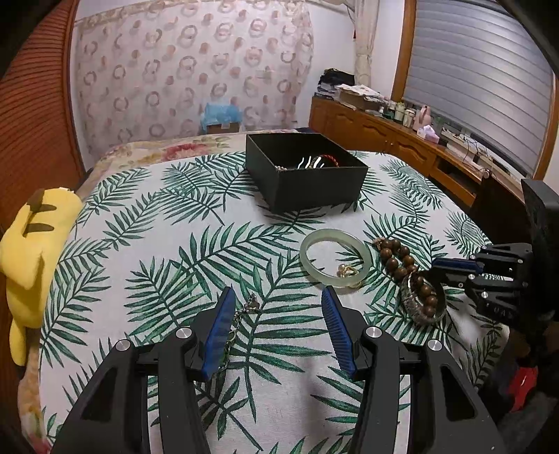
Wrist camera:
The estimated depth of the spot at (169, 156) from the camera is 99.1cm.
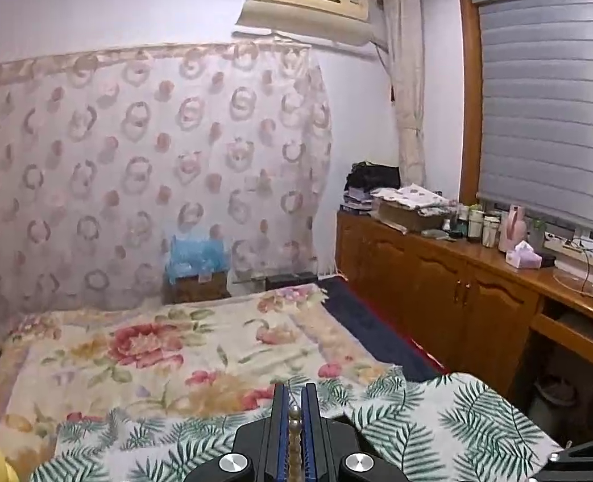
The estimated depth of the spot at (521, 88) from the camera is 151.4cm.
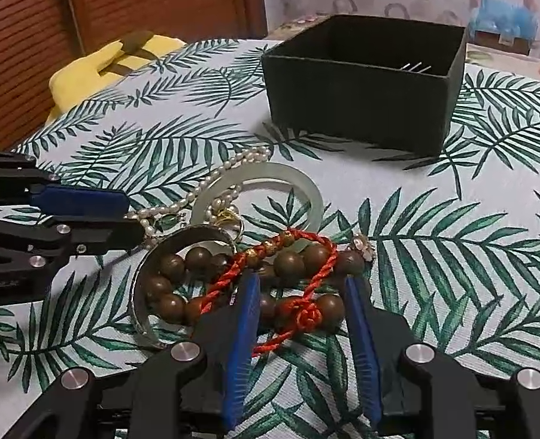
The estimated depth of the spot at (180, 124) from the camera is 30.2cm.
